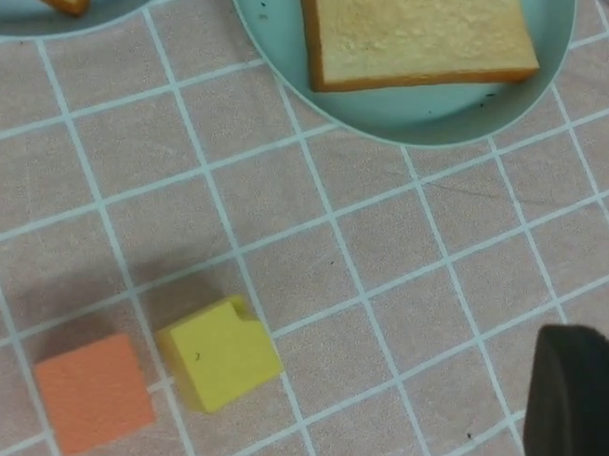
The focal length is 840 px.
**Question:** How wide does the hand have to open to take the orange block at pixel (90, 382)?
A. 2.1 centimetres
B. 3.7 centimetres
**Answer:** B

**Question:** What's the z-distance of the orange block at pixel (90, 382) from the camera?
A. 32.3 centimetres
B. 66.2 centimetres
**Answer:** A

